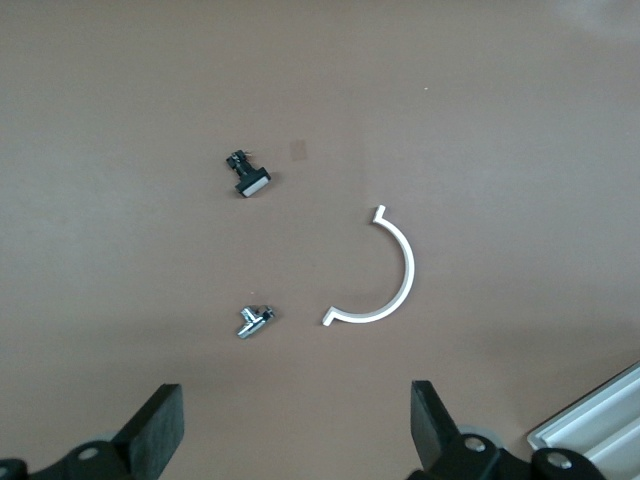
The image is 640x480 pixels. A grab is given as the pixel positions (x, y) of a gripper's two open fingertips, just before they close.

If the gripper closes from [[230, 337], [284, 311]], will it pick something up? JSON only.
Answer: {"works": true}

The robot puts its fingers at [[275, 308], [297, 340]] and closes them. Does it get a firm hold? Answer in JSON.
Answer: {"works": false, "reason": "slips"}

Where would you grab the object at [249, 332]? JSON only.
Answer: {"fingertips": [[240, 302], [264, 333]]}

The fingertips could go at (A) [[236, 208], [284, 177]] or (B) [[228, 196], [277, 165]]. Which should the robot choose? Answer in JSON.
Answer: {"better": "B", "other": "slips"}

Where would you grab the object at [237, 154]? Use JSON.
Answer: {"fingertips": [[226, 187], [273, 163]]}

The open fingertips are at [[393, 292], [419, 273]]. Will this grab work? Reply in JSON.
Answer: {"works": false, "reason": "slips"}

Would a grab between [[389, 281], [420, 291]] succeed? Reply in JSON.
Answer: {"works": true}

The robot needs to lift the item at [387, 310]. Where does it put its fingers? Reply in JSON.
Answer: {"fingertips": [[393, 285], [412, 294]]}

